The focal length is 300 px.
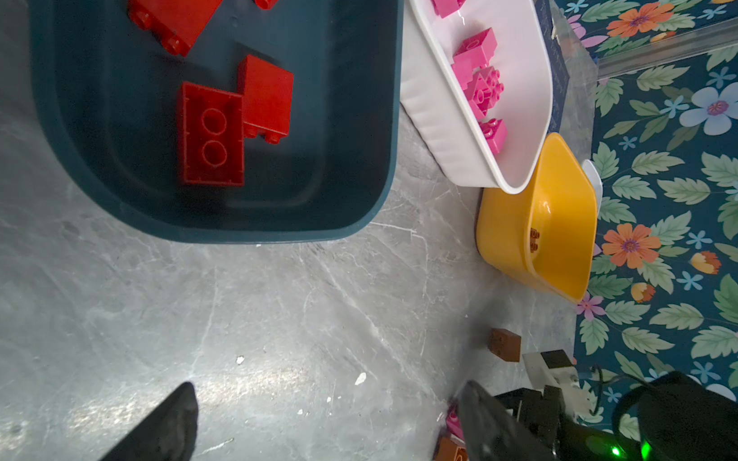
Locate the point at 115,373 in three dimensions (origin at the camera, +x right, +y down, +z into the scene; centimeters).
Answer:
(-13.6, 7.2, 14.8)

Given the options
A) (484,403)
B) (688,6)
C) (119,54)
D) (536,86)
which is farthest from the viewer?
(688,6)

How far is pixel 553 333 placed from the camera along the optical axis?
1.952 feet

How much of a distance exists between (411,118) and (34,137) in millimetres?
262

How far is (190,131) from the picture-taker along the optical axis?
0.151 m

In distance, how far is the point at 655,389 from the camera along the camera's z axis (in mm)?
233

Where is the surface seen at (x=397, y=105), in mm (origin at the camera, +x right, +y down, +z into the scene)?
(16, -71, 185)

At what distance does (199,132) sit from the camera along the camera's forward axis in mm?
154

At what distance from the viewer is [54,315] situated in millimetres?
130

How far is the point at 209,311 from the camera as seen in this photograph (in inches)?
7.06

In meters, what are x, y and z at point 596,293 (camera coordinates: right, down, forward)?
(0.495, 0.129, 0.724)

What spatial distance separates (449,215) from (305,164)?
195 millimetres

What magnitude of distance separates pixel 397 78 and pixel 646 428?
269mm

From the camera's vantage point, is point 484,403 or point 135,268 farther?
point 135,268

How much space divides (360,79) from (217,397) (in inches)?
8.49

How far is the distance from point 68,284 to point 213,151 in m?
0.093

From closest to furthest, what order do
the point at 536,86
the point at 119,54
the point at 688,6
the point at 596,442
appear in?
1. the point at 119,54
2. the point at 596,442
3. the point at 536,86
4. the point at 688,6

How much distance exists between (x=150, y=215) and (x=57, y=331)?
0.092 meters

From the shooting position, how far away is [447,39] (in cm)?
32.8

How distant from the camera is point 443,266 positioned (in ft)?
1.140

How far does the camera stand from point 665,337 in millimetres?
648
